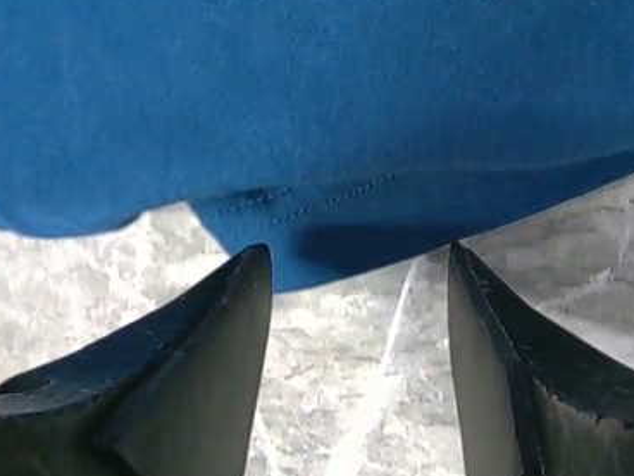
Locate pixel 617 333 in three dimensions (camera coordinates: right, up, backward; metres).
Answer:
(0.064, -0.021, -0.142)

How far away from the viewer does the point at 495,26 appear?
0.099 metres

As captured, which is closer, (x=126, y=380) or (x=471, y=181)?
(x=126, y=380)

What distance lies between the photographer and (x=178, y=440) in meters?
0.089

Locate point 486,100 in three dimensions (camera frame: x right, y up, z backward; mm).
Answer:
(27, 22, -103)

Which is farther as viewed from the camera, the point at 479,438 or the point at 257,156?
the point at 257,156

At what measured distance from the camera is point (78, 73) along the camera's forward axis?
16.5cm

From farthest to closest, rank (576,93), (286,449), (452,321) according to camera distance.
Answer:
(286,449) > (452,321) > (576,93)

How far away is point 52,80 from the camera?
0.171 meters

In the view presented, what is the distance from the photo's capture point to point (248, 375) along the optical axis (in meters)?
0.132

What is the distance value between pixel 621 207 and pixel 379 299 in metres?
0.063

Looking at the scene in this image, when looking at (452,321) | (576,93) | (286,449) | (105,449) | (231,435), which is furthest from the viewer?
(286,449)

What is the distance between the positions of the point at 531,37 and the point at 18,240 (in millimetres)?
189

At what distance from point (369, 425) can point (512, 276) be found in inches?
2.61

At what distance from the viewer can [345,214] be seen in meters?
0.154

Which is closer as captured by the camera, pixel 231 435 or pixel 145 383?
pixel 145 383

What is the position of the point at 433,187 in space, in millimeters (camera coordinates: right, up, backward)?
(24, 11, -140)

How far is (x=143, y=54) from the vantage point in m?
0.149

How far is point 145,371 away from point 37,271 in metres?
0.163

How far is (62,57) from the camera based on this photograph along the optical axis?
16.7cm

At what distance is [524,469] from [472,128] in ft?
0.183

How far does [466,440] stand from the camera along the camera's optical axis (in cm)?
12.0

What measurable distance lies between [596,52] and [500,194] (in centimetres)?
4.5
